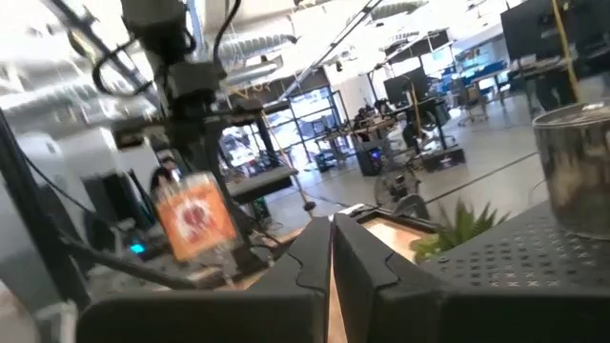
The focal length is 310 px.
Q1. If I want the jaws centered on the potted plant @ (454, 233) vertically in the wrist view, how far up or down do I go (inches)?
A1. down 6.1

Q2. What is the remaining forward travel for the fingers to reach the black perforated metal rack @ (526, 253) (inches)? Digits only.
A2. 4.1

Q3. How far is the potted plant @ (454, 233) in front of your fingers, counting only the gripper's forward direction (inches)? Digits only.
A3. 9.7

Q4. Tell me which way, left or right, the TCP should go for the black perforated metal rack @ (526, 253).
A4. right

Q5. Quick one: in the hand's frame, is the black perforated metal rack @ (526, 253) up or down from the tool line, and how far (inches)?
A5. down 3.4

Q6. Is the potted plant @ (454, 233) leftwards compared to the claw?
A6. Nope.

